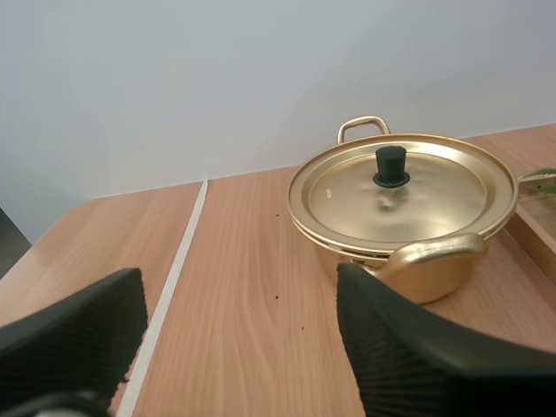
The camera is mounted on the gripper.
**Pixel 124,399 from the lidded pot @ 404,220, distance? Tell me briefly.**
Straight line: 23.1 cm.

**Pixel 419,71 from pixel 436,86, distance? Tell me briefly.**
Straight line: 3.1 cm.

**Pixel 144,351 from pixel 38,357, distance? Tell me briefly.**
Straight line: 22.6 cm.

